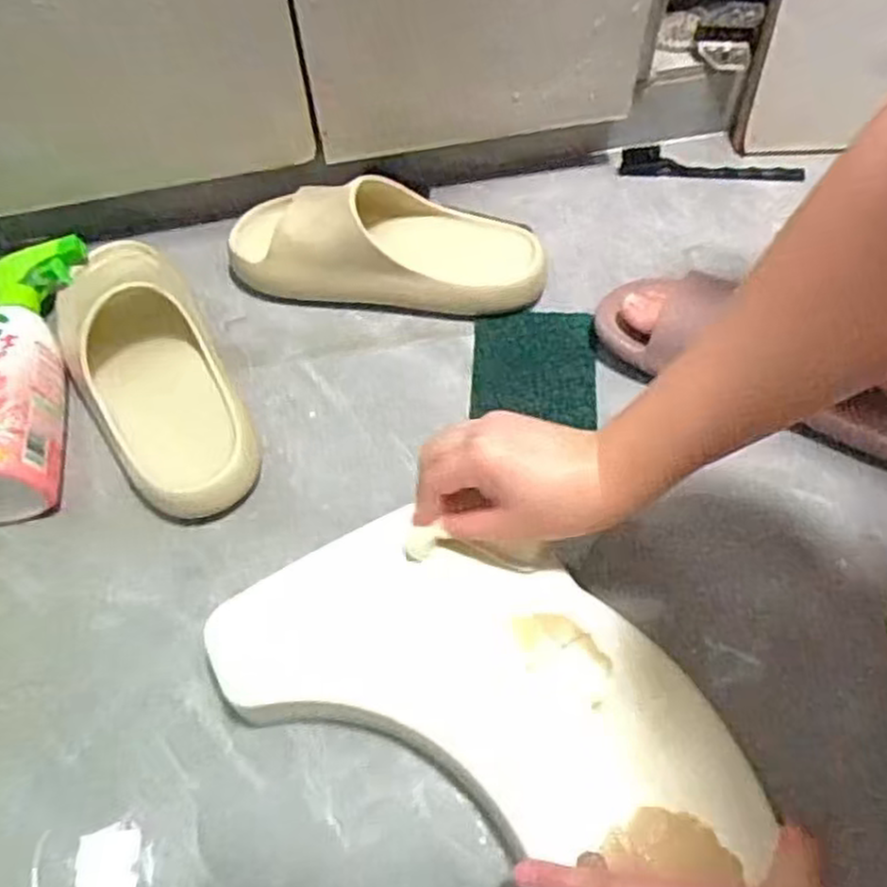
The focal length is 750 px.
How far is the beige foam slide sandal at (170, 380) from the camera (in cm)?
56.6
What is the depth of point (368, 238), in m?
0.596
